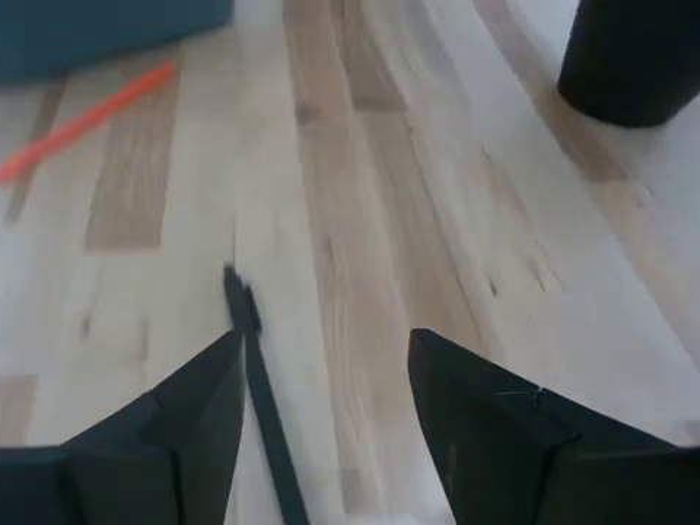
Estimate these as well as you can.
horizontal and vertical gripper correction for the orange pencil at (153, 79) = Left 113 millimeters, then up 62 millimeters.
